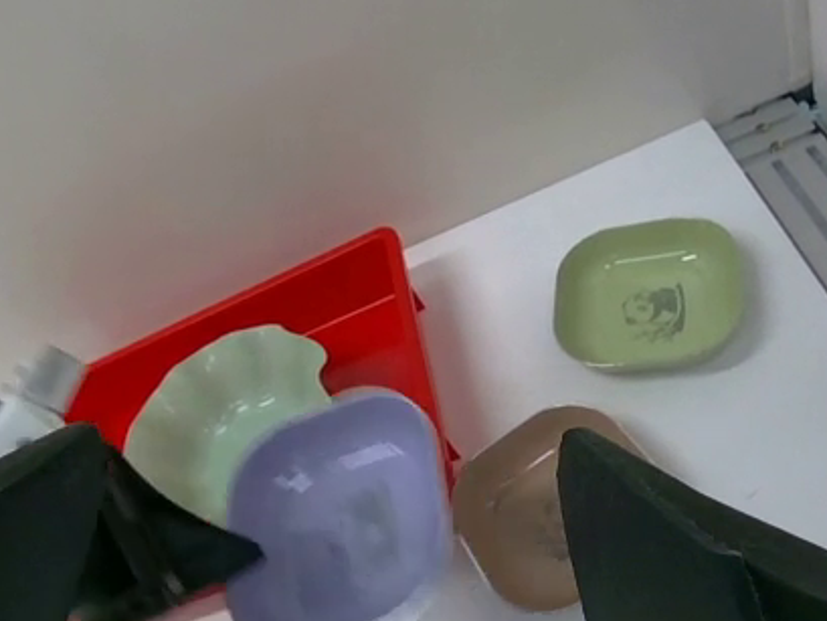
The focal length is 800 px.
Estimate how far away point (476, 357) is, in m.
0.721
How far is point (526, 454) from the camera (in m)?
0.627
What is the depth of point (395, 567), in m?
0.448
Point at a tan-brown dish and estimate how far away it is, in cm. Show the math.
Pixel: (504, 498)
Endpoints: (495, 590), (575, 406)
Apparent size = sqrt((575 - 495)^2 + (590 - 406)^2) = 201 px
True size: about 15.2 cm
Depth = focal length * true size / apparent size = 800 * 15.2 / 201 = 60.5 cm
